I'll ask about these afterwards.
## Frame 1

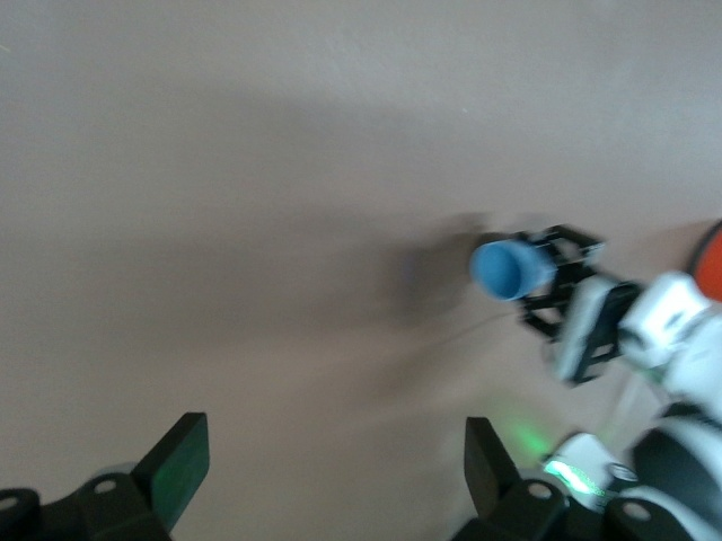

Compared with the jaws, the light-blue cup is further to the right in the image.
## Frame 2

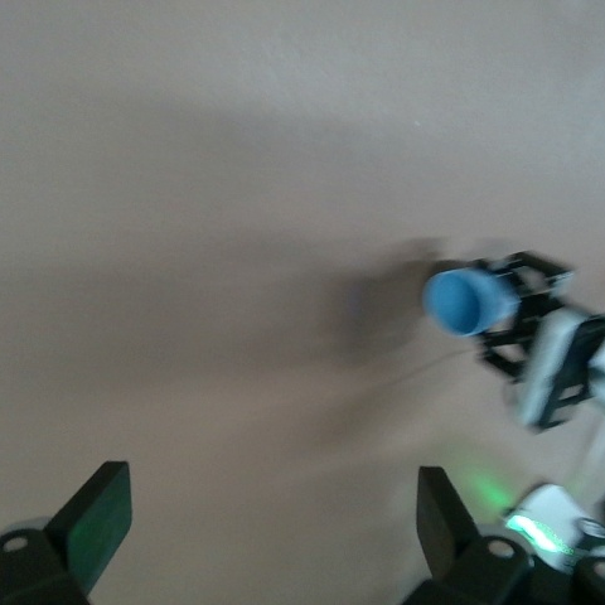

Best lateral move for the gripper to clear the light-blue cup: left.
